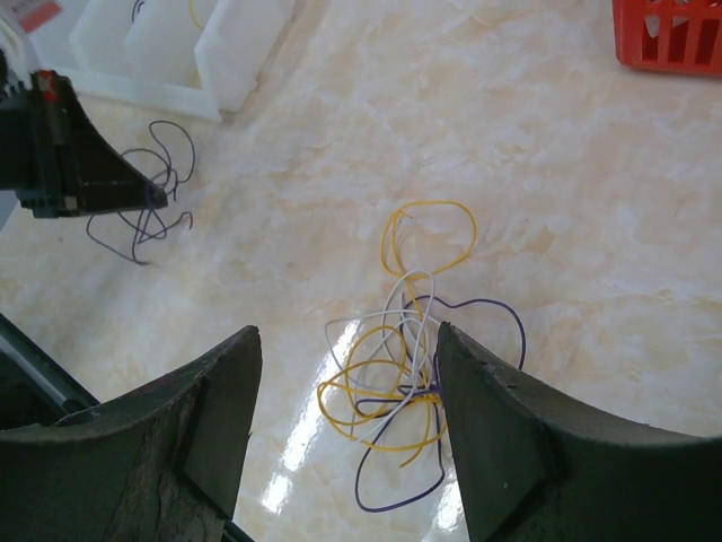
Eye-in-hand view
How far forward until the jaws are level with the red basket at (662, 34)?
About 19.6 cm, forward only.
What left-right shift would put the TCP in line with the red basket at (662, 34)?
18.4 cm to the right, approximately.
